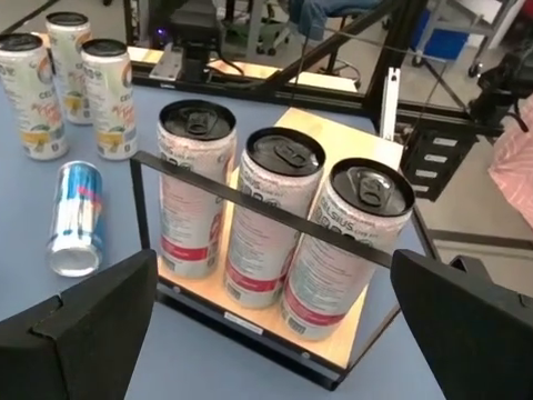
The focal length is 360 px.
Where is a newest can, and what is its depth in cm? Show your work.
Position in the image: (20, 55)
Edge pixels: (12, 33), (55, 158)
Size in pixels = sqrt((55 - 12)^2 + (158 - 33)^2) = 132 px
Real size: about 15.5 cm
Depth = focal length * real size / size in pixels = 360 * 15.5 / 132 = 42.3 cm
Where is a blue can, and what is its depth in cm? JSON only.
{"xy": [74, 249], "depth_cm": 34.5}
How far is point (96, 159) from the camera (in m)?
0.509
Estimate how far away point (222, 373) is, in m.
0.325
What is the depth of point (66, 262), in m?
0.353
